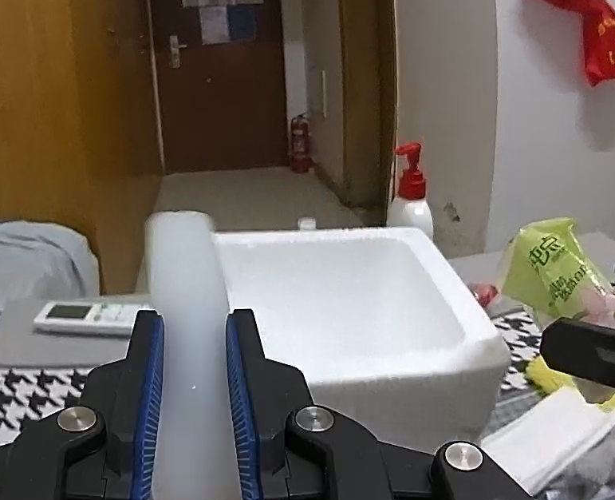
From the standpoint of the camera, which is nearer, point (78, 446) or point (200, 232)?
point (78, 446)

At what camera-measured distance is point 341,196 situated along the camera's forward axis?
3245 millimetres

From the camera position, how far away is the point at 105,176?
5.229ft

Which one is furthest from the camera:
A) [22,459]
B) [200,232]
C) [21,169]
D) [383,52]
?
[383,52]

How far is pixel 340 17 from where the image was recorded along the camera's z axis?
2679mm

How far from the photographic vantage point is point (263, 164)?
13.238ft

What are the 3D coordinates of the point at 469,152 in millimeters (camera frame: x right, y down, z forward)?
(579, -322, 1639)

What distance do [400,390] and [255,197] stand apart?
315.3 centimetres

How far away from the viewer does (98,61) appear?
5.041 feet

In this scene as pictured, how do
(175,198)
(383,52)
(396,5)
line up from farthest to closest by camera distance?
(175,198) → (383,52) → (396,5)

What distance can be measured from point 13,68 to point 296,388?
1448mm

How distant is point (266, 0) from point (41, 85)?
2792 millimetres

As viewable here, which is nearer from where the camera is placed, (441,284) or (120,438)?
(120,438)

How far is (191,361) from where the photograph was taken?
11.9 centimetres

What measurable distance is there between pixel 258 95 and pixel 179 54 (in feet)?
2.361

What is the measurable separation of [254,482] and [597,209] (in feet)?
6.482

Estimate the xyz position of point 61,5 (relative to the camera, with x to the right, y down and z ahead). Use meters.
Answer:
(-0.662, -0.681, 1.120)

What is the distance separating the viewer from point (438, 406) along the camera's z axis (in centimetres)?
21.8

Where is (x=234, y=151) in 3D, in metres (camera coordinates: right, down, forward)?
(-0.592, -0.804, 3.935)

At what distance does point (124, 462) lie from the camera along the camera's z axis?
0.240ft

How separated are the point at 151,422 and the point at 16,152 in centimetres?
146.4

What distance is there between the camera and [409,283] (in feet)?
1.074

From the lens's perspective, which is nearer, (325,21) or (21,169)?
(21,169)
